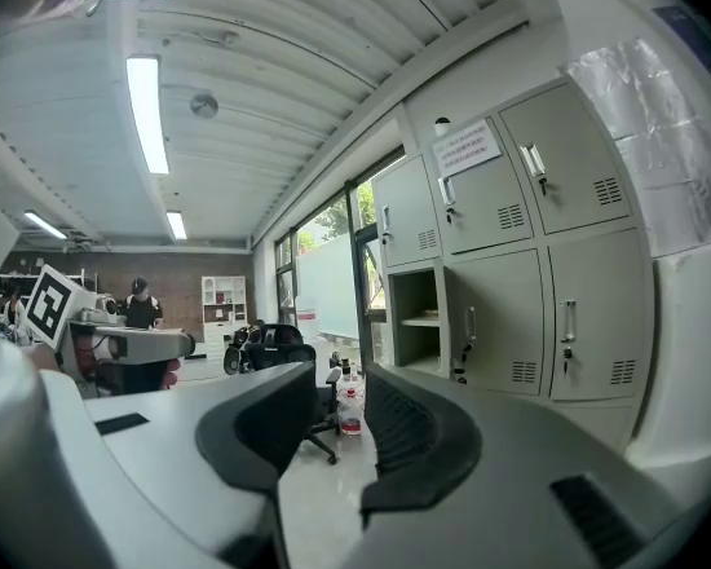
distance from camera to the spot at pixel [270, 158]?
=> Around 1.90 m.
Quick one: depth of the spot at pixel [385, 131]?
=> About 1.38 m.
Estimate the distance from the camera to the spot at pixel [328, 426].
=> Depth: 1.46 m.
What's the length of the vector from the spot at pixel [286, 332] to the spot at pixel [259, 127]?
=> Somewhere around 1.90 m.
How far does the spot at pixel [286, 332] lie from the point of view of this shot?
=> That's 1.22 m.
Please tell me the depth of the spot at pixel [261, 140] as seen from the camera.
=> Its depth is about 1.58 m.
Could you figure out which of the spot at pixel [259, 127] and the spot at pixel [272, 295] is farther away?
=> Probably the spot at pixel [272, 295].
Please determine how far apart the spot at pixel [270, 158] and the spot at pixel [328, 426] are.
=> Estimated: 2.83 m.
